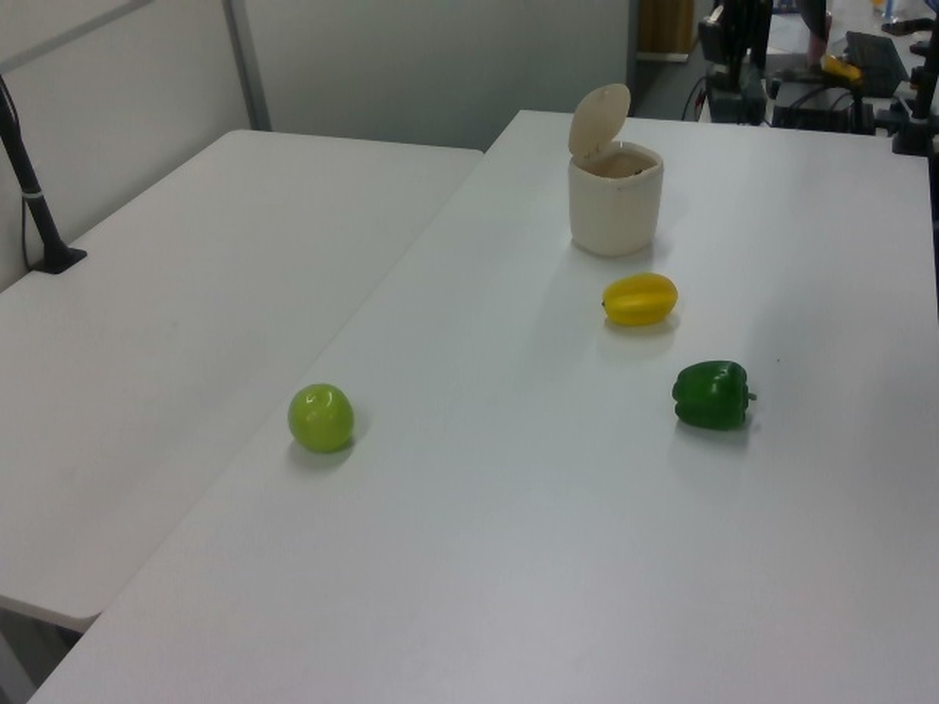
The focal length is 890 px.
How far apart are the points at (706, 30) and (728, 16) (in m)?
0.03
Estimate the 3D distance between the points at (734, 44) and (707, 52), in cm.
3.1
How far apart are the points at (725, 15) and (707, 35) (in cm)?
2.9
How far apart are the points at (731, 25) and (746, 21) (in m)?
0.03
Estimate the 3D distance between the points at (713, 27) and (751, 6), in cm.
7.0
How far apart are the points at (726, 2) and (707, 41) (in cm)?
4.7
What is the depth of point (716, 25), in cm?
102.5
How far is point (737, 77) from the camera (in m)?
1.11
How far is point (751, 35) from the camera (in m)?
1.08
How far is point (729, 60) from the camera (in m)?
1.08
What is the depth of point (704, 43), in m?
1.05
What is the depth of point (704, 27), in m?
1.03
